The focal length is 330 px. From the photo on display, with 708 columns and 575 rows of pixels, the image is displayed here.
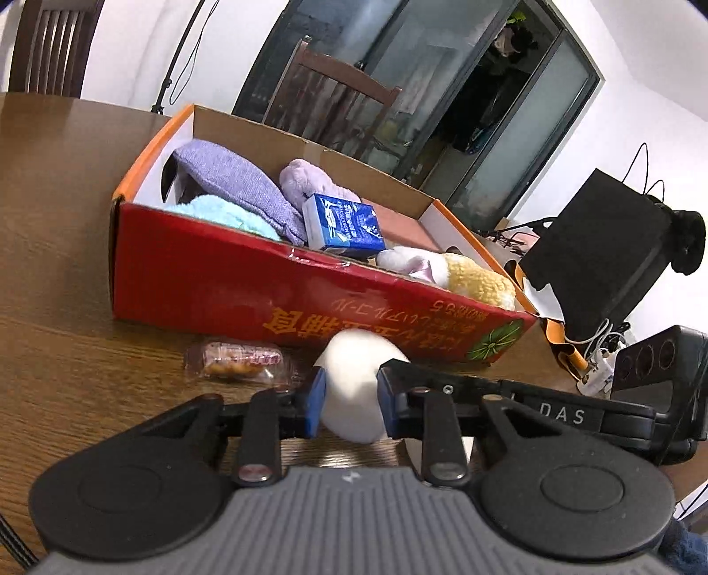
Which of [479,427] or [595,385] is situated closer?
[479,427]

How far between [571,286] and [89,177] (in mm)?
753

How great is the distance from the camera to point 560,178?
2270 mm

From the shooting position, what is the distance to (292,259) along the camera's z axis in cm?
14.7

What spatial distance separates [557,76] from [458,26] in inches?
37.66

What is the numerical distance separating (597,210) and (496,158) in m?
1.94

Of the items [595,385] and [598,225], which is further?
[598,225]

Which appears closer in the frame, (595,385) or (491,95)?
(595,385)

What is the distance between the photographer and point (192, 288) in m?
0.14

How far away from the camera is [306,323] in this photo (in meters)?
0.18

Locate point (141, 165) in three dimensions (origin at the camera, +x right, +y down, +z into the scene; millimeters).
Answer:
(-105, -65, 130)

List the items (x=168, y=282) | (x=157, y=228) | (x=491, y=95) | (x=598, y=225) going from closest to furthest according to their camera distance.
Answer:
(x=157, y=228) → (x=168, y=282) → (x=598, y=225) → (x=491, y=95)

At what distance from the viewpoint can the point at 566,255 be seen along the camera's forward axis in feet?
1.92

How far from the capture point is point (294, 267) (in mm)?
151

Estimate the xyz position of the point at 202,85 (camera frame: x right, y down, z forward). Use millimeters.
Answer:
(-750, -1049, 1275)

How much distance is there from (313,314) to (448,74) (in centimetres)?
215.8

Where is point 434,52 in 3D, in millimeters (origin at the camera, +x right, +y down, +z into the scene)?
(493, -1484, 1566)

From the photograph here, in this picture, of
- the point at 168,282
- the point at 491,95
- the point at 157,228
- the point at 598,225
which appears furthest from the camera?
the point at 491,95

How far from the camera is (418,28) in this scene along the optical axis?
143.5cm

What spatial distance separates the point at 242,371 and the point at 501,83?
3027 millimetres

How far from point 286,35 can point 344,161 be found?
1594 millimetres

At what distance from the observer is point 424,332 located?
22.0 centimetres

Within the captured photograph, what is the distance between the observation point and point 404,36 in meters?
1.47
